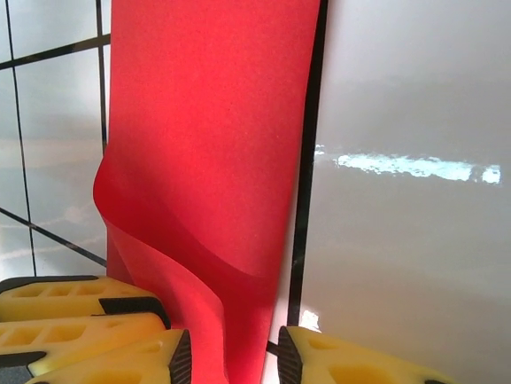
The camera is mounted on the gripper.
- horizontal and vertical end effector correction for the red paper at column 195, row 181 (meters; use signs: + is right and down): -0.013, -0.031
- fingertip plane to the red paper (meters): 0.040
